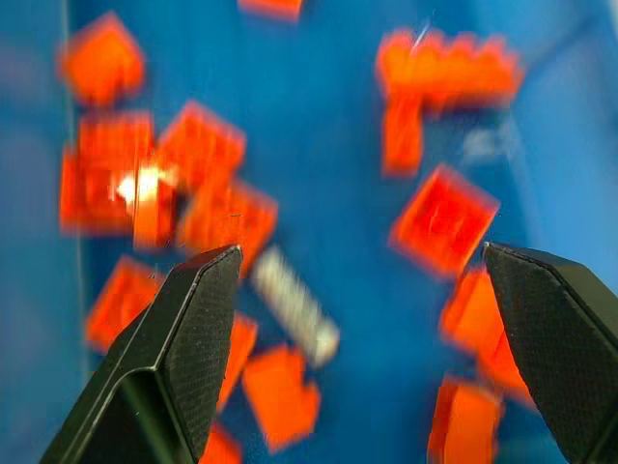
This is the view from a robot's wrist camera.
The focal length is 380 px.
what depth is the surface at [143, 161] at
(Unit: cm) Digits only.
16.3
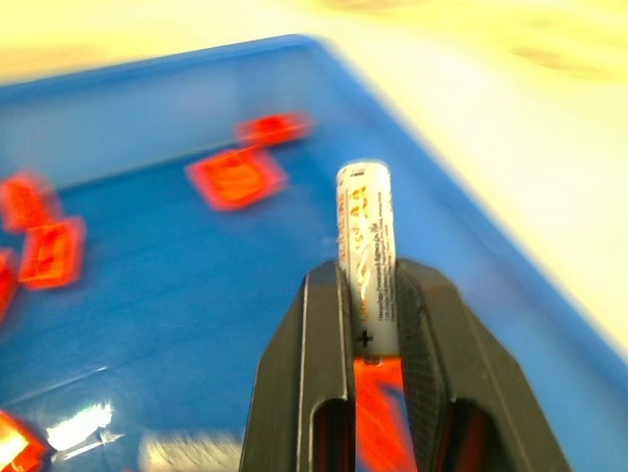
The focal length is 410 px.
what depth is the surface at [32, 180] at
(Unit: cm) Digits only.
21.4
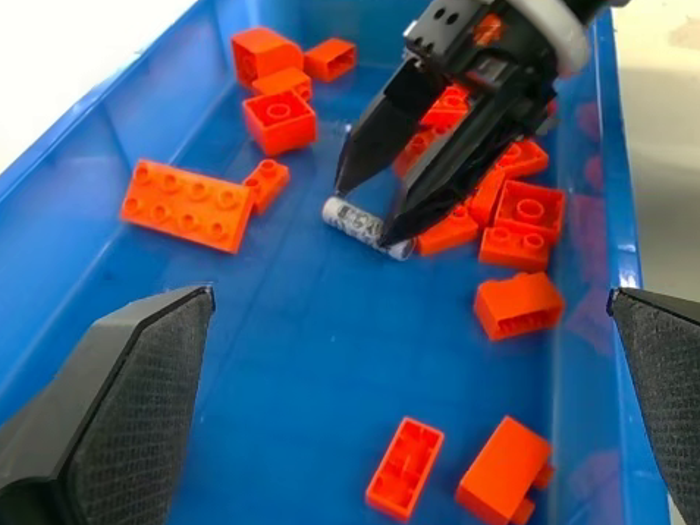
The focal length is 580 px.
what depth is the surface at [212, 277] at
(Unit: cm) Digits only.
25.6
